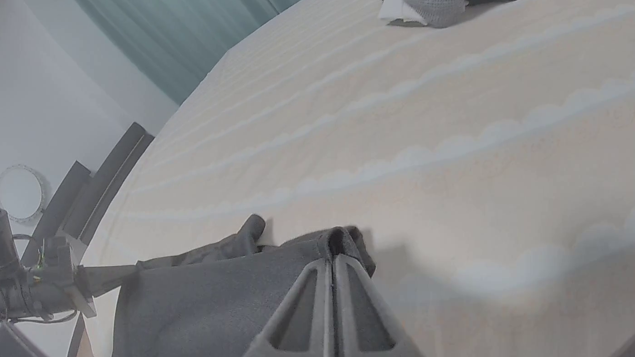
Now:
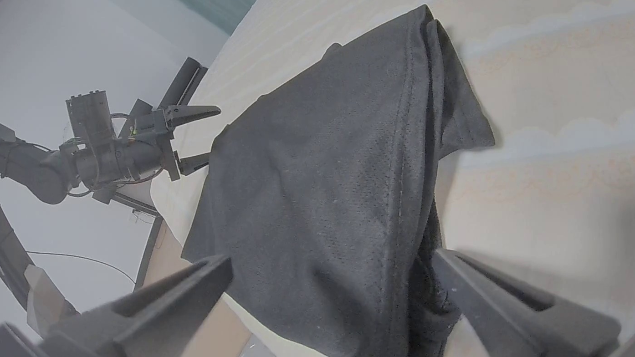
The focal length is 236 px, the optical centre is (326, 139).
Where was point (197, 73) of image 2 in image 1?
[141, 141]
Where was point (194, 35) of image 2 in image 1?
[142, 100]
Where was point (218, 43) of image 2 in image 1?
[163, 115]
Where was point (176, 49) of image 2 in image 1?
[123, 112]
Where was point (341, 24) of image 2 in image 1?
[270, 166]
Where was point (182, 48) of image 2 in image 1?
[128, 111]
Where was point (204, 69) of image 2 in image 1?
[149, 138]
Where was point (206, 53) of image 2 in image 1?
[153, 120]
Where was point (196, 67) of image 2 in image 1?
[141, 134]
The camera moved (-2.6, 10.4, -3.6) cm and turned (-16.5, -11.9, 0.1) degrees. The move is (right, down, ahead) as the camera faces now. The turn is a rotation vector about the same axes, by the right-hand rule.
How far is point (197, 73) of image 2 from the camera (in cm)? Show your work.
Match in image 1: (141, 141)
Lens distortion: too large to triangulate
Depth by eye ≈ 224.5 cm
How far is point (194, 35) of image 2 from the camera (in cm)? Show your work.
Match in image 1: (142, 100)
Lens distortion: too large to triangulate
Depth by eye ≈ 216.5 cm
